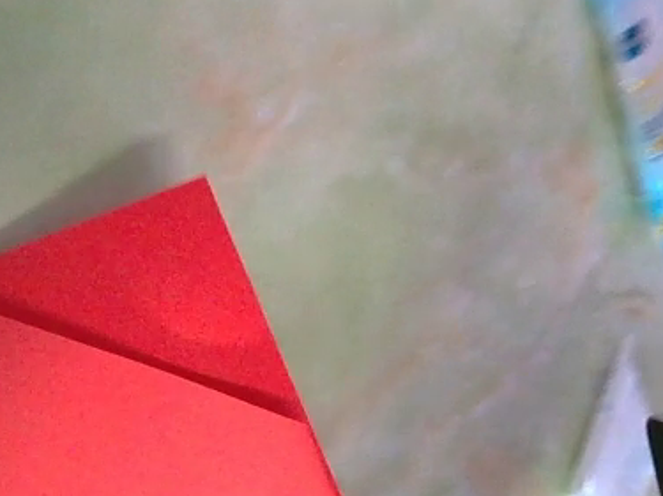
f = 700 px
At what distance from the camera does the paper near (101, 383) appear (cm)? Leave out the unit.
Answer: 14
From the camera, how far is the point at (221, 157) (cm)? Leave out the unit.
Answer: 17
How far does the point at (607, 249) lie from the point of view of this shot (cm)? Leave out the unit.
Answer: 37
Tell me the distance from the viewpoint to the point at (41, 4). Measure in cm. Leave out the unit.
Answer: 14
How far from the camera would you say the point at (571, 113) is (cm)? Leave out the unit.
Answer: 33
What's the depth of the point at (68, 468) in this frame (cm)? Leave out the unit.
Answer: 14
